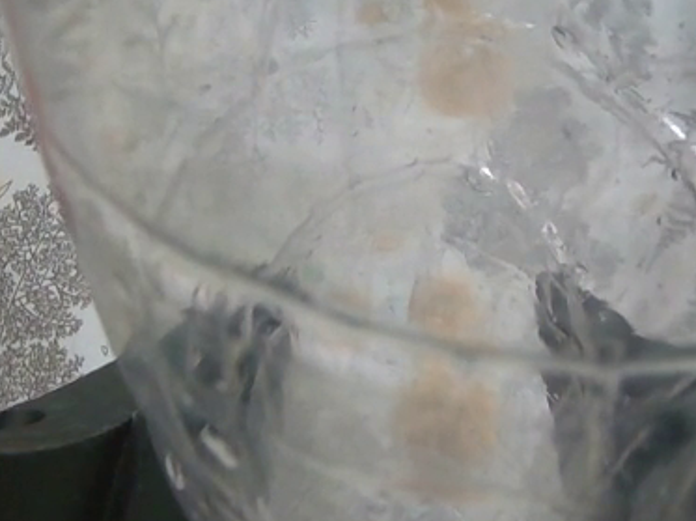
The point at (445, 152) lies at roughly 0.255 m from the camera.
Looking at the point at (163, 131) and the point at (38, 198), the camera sits closer to the point at (163, 131).
From the look of it, the point at (224, 236) is 0.255 m from the camera.
From the look of it, the point at (226, 243) is 0.255 m from the camera.
From the viewpoint of this photo, the point at (691, 260) is 0.246 m away.
From where the picture was taken, the point at (0, 269) is about 0.325 m away.
The 3D distance between the point at (38, 198) and the point at (163, 131) comes to 0.095 m.
From the point at (226, 243) to the point at (0, 269) it is 0.126 m.
